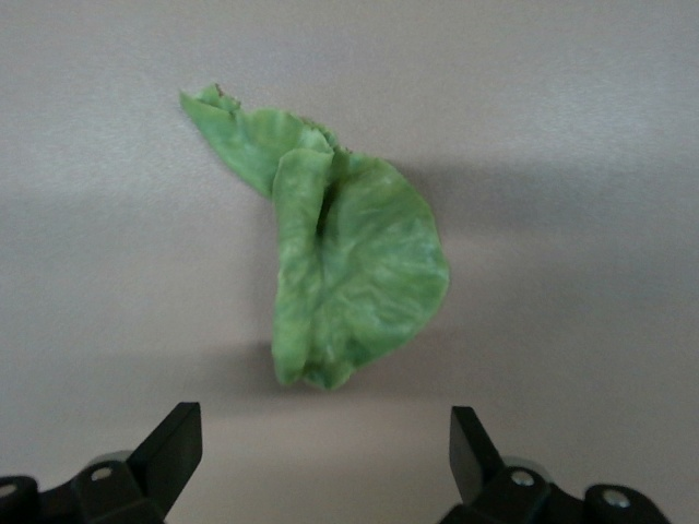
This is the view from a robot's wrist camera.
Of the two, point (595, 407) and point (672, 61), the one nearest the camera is point (672, 61).
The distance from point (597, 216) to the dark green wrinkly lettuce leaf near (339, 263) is 0.126 m.
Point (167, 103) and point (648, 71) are 0.213 m apart.
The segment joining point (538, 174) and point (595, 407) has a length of 0.129 m.
